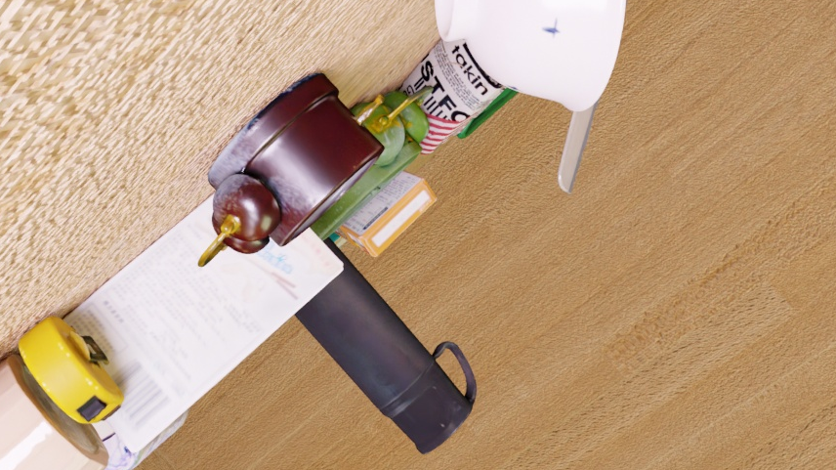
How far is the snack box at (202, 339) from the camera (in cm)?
52.0
